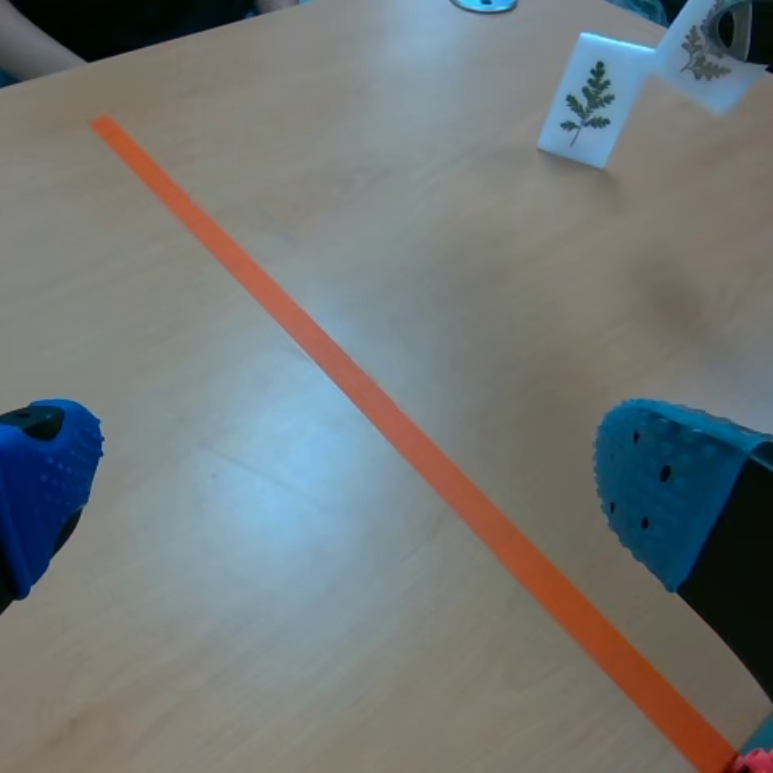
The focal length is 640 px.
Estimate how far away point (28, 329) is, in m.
0.40
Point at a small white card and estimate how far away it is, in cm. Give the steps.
Position in the image: (606, 73)
Endpoints: (559, 84), (628, 112)
Size in pixels = sqrt((628 - 559)^2 + (112 - 84)^2) = 74 px
True size ≈ 5.7 cm
Depth = focal length * true size / size in pixels = 640 * 5.7 / 74 = 49.3 cm
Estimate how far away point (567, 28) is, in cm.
67.6
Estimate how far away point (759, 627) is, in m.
0.08
